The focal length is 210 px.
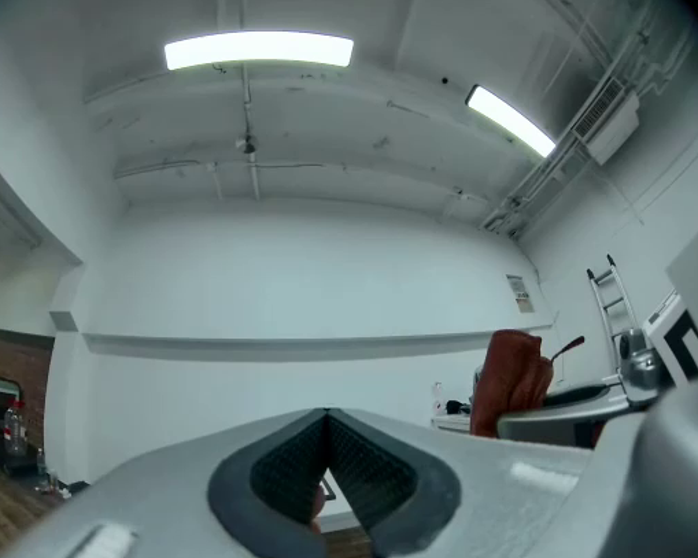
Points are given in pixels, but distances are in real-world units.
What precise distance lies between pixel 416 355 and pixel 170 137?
3019 mm

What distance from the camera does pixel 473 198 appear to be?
2214 mm

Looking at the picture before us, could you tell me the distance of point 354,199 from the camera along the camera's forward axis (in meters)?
2.241

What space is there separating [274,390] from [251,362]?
26.7 centimetres

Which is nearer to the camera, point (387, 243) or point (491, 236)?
point (387, 243)

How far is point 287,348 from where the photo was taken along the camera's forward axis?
56.65 inches

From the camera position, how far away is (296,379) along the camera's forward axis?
4.416 feet

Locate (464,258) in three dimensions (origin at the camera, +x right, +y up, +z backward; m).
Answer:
(1.323, 0.255, -2.276)

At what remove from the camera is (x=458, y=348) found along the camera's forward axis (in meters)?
1.808

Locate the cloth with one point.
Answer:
(510, 379)

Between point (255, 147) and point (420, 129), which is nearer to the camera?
point (255, 147)

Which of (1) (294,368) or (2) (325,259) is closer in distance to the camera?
(1) (294,368)

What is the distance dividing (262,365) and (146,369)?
38.14 inches

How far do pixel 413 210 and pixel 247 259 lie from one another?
1.933 metres

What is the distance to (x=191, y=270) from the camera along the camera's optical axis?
141.3 centimetres

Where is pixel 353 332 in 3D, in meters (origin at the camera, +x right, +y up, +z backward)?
(0.035, -0.398, -1.508)

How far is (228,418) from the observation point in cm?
107.8

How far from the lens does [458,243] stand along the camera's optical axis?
2384mm
